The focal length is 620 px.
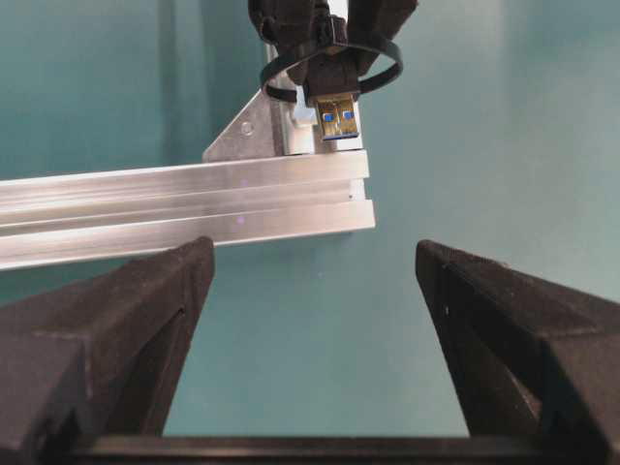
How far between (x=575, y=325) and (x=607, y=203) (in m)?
0.206

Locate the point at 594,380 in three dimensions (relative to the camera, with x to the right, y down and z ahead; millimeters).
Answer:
(36, 18, 74)

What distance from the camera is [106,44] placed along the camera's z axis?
0.239 m

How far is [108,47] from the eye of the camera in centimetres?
23.9

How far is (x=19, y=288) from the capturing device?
0.229 meters

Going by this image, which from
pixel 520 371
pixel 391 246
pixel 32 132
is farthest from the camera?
pixel 391 246

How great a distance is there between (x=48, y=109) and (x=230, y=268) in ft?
0.302

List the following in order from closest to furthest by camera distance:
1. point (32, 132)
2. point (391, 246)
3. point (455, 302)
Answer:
point (455, 302) < point (32, 132) < point (391, 246)

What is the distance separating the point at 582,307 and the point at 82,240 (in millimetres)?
160

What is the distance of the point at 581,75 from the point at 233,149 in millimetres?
162

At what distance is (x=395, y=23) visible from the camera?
0.169 metres

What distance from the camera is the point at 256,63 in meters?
0.248

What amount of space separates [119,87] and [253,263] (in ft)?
0.283

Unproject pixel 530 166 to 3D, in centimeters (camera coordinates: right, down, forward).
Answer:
(10.0, -2.7, 26.7)

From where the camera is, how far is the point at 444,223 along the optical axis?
0.259m

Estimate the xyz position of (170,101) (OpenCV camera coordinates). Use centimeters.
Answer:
(-5.0, -5.0, 24.2)

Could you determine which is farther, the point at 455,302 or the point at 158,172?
the point at 158,172

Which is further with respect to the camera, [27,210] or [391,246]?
[391,246]

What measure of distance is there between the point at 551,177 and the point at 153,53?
0.176 m

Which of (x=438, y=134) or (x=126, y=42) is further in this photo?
(x=438, y=134)

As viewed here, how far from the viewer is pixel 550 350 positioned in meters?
0.082

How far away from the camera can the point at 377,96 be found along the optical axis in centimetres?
25.7

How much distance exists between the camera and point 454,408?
25.6 cm
